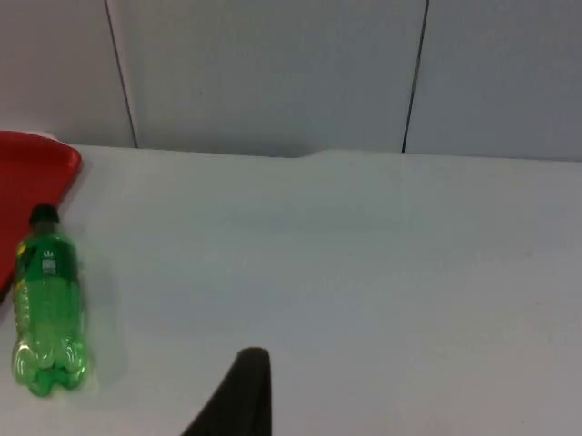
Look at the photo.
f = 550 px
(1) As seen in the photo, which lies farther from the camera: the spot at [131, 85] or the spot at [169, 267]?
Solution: spot at [131, 85]
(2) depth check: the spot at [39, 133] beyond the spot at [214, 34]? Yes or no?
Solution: yes
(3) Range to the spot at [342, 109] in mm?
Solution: 767
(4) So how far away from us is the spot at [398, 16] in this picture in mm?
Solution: 676
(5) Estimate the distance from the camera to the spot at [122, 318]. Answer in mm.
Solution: 568
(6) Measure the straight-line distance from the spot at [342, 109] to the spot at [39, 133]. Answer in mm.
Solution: 455
